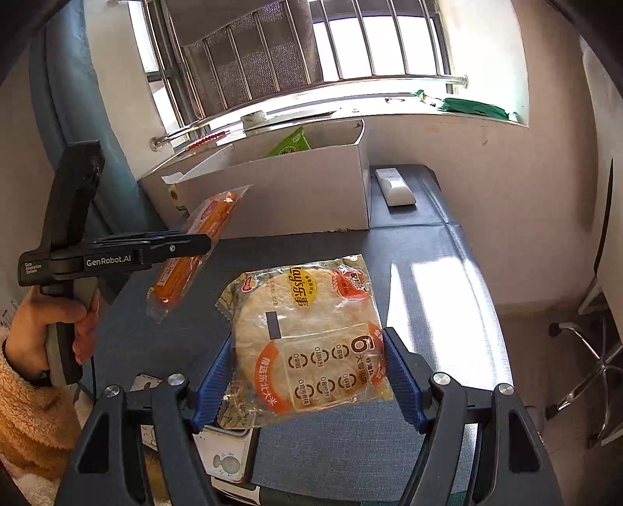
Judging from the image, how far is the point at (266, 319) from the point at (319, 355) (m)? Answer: approximately 0.029 m
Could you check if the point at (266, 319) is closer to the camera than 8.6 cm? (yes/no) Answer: no
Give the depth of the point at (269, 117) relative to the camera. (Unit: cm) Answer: approximately 78.9 cm
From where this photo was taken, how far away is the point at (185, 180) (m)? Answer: approximately 0.315 m
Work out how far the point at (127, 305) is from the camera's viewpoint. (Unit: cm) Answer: approximately 32.1 cm
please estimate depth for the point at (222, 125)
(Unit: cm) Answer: approximately 101.4 cm
